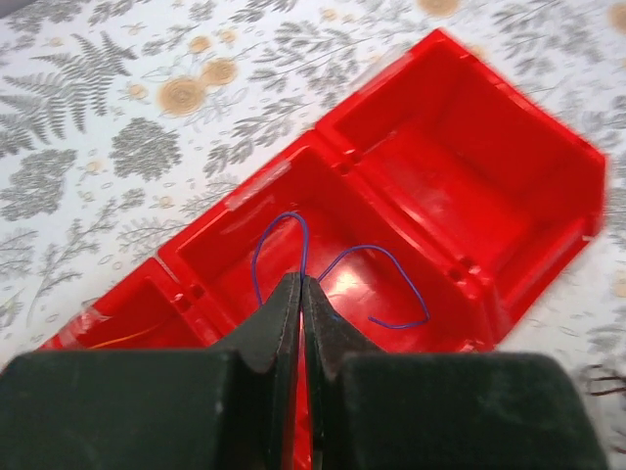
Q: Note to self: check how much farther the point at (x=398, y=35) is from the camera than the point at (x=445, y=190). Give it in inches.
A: 1.9
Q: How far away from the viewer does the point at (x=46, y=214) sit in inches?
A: 12.1
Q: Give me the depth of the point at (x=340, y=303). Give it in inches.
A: 11.1
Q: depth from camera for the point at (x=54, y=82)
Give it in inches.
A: 13.5
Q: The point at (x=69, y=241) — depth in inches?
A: 11.8
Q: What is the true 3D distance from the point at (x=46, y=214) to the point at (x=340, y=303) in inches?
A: 9.7
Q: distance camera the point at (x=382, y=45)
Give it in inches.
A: 13.9
